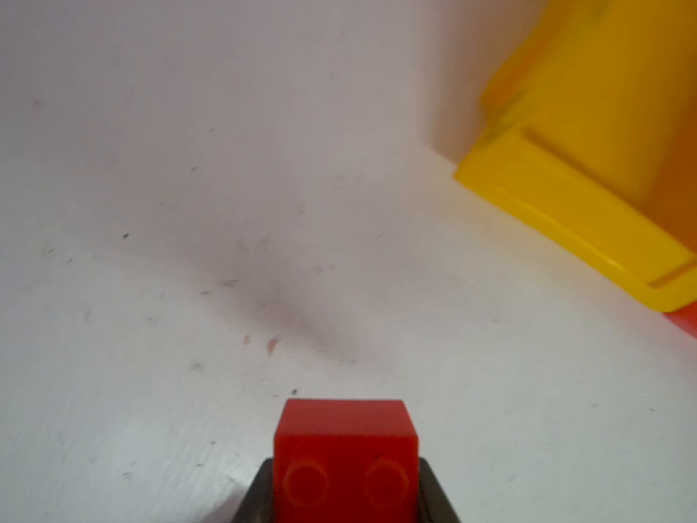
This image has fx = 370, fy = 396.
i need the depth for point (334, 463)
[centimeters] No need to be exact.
7 cm.
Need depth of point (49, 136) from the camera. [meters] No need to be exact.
0.17 m.
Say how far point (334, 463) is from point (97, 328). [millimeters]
144 mm.
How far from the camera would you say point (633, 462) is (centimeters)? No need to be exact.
20 cm.
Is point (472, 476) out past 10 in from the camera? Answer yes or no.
No.
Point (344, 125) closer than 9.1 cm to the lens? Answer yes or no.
No.
